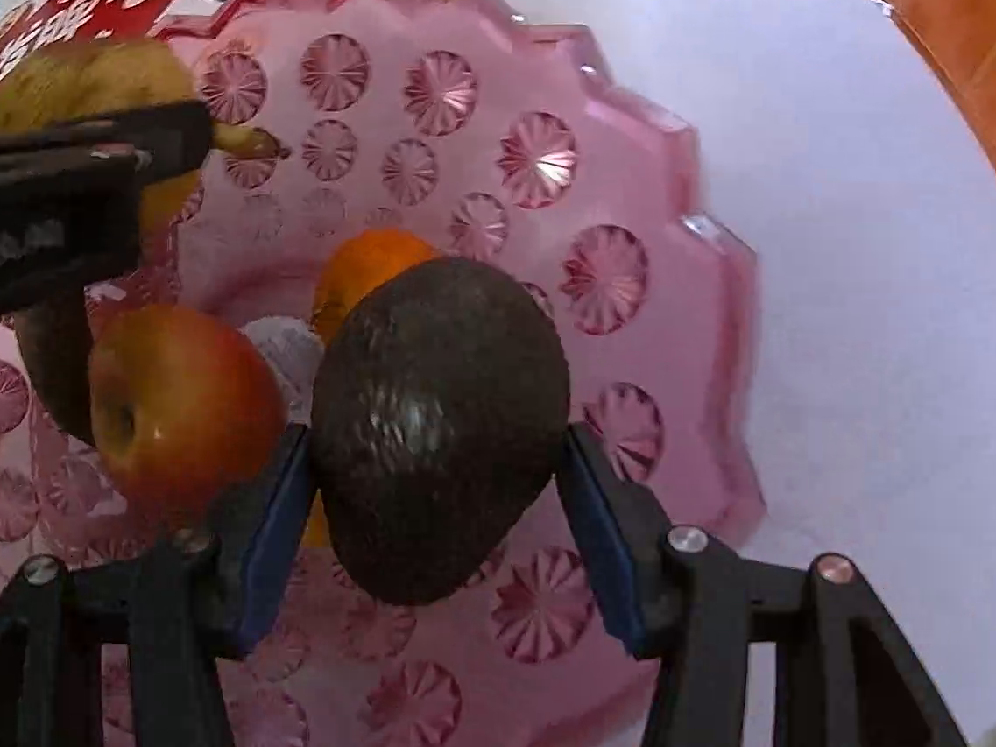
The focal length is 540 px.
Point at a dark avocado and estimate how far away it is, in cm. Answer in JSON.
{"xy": [440, 420], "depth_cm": 9.0}
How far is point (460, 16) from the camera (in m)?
0.156
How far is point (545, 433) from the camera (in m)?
0.097
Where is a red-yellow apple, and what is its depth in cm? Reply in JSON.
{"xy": [181, 403], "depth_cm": 12.2}
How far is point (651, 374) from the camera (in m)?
0.116
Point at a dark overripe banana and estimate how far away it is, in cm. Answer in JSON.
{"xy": [59, 368], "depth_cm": 14.9}
